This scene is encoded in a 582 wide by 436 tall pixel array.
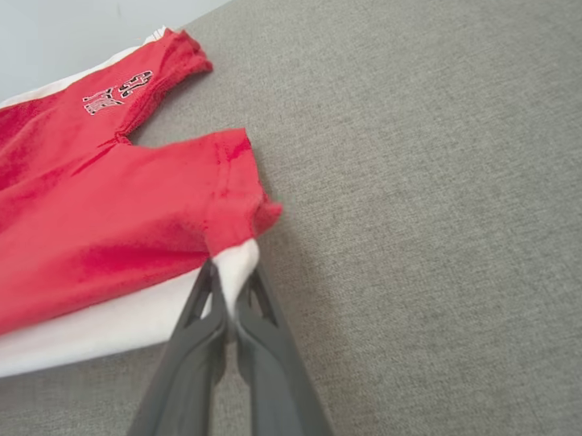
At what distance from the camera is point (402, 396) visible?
132mm

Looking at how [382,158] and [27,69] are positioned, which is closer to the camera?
[382,158]

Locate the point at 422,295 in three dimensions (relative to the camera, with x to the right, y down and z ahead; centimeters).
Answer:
(4.8, 2.9, 14.8)

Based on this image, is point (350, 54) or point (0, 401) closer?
point (0, 401)

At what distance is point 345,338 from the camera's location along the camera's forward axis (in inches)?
5.79

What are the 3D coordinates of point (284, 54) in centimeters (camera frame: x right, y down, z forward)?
(-0.5, -10.8, 27.3)

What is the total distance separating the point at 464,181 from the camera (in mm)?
169

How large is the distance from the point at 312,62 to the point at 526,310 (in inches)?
7.27

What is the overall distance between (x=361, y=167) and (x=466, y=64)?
0.08 meters

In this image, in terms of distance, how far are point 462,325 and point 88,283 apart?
5.97 inches

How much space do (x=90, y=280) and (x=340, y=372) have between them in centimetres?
11.4

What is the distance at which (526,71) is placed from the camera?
194 mm

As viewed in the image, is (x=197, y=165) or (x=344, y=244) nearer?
(x=344, y=244)

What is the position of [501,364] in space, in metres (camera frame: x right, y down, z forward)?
(0.068, 0.048, 0.130)

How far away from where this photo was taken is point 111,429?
6.00 inches

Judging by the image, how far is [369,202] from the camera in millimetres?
177

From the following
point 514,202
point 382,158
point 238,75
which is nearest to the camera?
point 514,202

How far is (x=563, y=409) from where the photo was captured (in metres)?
0.12

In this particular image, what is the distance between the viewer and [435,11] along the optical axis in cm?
24.9

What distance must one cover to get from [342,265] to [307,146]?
0.07 metres

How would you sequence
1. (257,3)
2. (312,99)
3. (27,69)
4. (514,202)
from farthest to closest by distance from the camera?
(27,69), (257,3), (312,99), (514,202)

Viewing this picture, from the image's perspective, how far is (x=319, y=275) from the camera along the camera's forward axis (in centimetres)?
16.4

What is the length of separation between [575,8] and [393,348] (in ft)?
0.64
